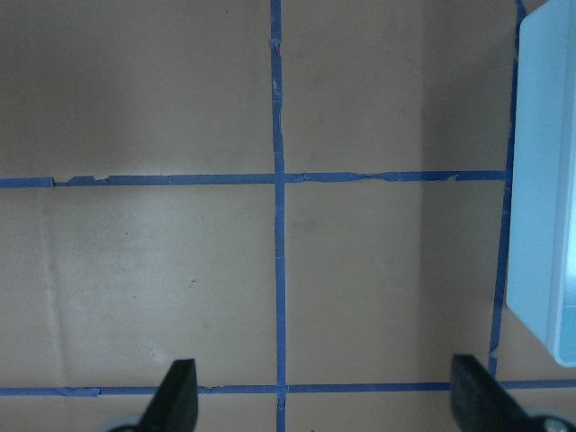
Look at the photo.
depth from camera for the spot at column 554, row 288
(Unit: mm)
The spot at column 554, row 288 sits about 358 mm away.
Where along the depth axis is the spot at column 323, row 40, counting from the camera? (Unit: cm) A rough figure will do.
41 cm, roughly.
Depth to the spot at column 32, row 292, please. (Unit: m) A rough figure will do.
Close to 0.45 m.
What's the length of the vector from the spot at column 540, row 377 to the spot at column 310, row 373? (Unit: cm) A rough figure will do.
The distance is about 26 cm.
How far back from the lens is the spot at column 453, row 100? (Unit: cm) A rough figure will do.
Around 42 cm.
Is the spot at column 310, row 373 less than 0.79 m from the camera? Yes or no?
yes
